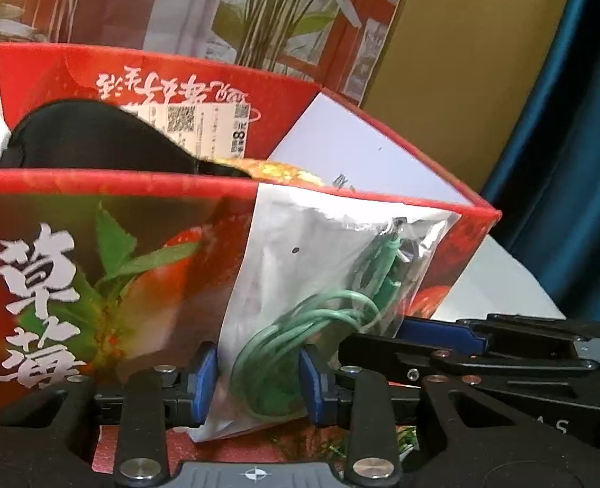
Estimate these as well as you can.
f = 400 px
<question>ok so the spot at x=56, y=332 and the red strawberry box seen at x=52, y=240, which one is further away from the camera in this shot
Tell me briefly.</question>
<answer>That's the spot at x=56, y=332.</answer>
